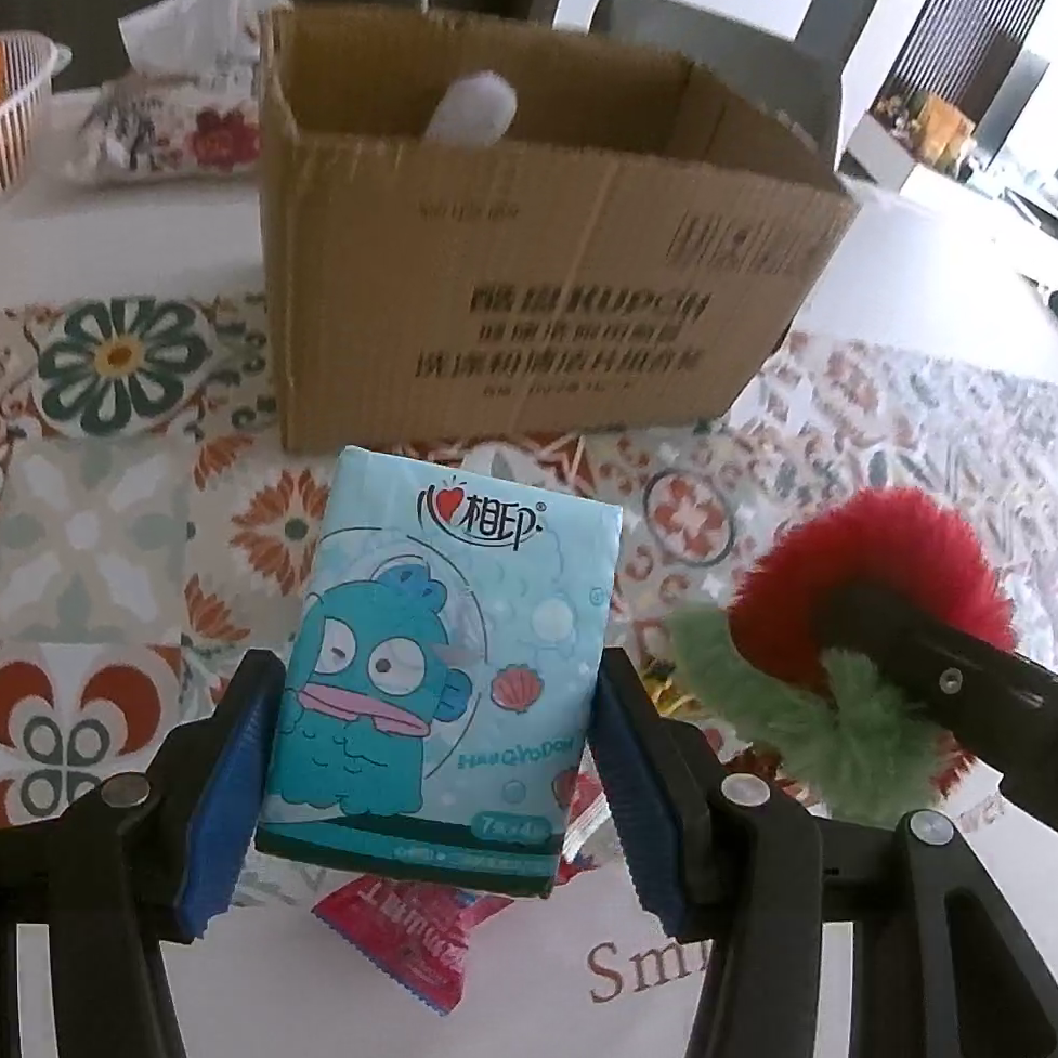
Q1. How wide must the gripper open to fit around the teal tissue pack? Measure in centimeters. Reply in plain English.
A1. The width of the teal tissue pack is 5.0 centimetres.

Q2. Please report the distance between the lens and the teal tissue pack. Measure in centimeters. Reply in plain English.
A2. The picture puts the teal tissue pack at a depth of 10.6 centimetres.

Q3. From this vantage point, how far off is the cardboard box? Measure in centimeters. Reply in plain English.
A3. From the lens, the cardboard box is about 22.4 centimetres away.

